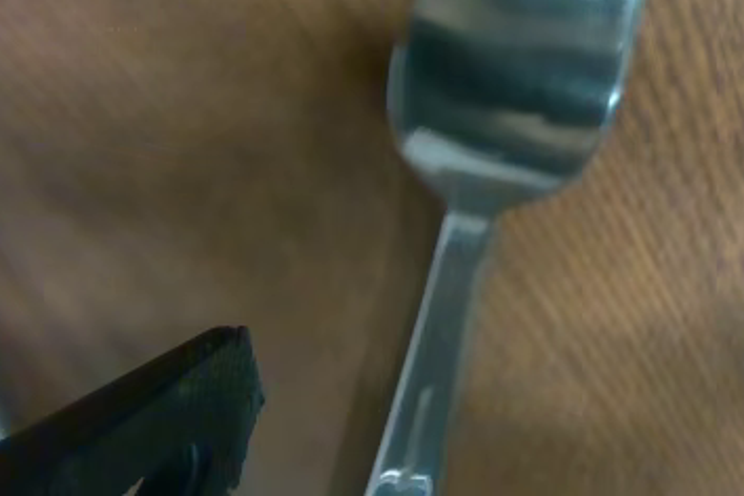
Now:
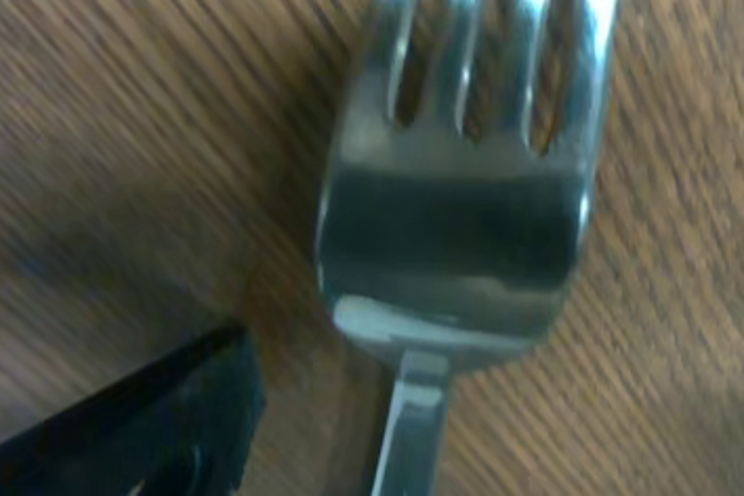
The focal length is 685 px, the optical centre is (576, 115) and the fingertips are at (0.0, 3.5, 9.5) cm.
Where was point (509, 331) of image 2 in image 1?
[550, 167]
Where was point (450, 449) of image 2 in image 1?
[484, 296]
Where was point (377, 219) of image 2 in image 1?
[444, 56]
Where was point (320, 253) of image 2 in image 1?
[391, 89]
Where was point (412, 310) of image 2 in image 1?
[467, 143]
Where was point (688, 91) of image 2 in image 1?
out of view
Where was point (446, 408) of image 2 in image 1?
[489, 241]
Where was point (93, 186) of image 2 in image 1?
[189, 24]
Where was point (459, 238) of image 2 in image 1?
[513, 76]
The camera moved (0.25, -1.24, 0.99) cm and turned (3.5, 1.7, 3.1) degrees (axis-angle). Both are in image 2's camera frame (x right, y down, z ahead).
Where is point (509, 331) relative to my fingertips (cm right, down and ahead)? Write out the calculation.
Match in image 1: (550, 167)
Lens distortion: small
Corrected for the turn = (550, 167) rotated by (-3.5, -1.7, -3.1) degrees = (533, 211)
Parallax in y = 211 - 331 = -120 px
Pixels from centre = 211 - 115 = 96 px
Depth = (focal length * move down - pixels from centre * move ahead) / parallax = (685 * (-1.24) - 96 * 0.99) / (-120) = (-849.4 - 95.04) / (-120) = -944.44 / (-120) = 7.9 cm
Right of the camera = (x - centre x) * depth / focal length = (509 - 576) * 7.9 / 685 = -0.8 cm
Down from the camera = (y - centre y) * depth / focal length = (331 - 115) * 7.9 / 685 = 2.5 cm
Offset = (right, down, depth) - fingertips = (-0.8, 2.5, 7.9) - (0.0, 3.5, 9.5) = (-0.8, -1.0, -1.6) cm
Between the fingers? maybe
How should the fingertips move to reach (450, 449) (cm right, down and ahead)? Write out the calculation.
Match in image 1: (484, 296)
Lens distortion: small
Corrected for the turn = (484, 296) rotated by (-3.5, -1.7, -3.1) degrees = (473, 348)
Parallax in y = 348 - 449 = -101 px
Pixels from centre = 348 - 115 = 233 px
Depth = (focal length * move down - pixels from centre * move ahead) / parallax = (685 * (-1.24) - 233 * 0.99) / (-101) = (-849.4 - 230.67) / (-101) = -1080.07 / (-101) = 10.7 cm
Right of the camera = (x - centre x) * depth / focal length = (450 - 576) * 10.7 / 685 = -2.0 cm
Down from the camera = (y - centre y) * depth / focal length = (449 - 115) * 10.7 / 685 = 5.2 cm
Offset = (right, down, depth) - fingertips = (-2.0, 5.2, 10.7) - (0.0, 3.5, 9.5) = (-2.0, 1.7, 1.2) cm
Between the fingers? no
